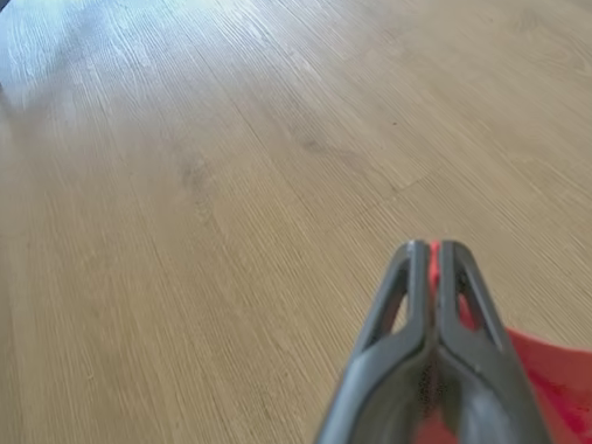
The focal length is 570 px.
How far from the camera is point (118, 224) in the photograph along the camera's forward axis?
852 mm

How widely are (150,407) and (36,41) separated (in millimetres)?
934

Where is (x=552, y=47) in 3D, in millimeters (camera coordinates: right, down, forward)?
(373, -261, 777)

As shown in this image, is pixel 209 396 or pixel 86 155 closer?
pixel 209 396

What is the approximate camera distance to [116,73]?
3.672ft

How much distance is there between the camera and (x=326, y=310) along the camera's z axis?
2.111 feet

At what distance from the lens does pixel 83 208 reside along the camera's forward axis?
901mm

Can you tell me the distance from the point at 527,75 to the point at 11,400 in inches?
29.35

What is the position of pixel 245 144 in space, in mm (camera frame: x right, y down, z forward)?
(-70, -114, 870)

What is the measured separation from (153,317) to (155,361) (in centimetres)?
6.1

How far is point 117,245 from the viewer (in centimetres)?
82.6

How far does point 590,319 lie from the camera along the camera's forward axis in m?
0.516

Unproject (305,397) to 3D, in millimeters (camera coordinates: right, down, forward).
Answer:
(11, 173, 590)

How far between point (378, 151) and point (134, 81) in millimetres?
513

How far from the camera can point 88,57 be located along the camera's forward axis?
1.184m

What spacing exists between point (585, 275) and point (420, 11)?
23.09 inches

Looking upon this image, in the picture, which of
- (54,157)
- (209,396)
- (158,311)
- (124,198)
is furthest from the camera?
(54,157)

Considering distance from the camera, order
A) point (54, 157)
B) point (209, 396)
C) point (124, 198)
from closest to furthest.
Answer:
point (209, 396)
point (124, 198)
point (54, 157)

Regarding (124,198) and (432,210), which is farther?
(124,198)

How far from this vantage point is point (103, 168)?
0.945 m

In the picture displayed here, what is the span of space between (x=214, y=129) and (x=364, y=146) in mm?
256

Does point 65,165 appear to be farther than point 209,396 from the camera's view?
Yes

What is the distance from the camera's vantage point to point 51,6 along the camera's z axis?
1392mm
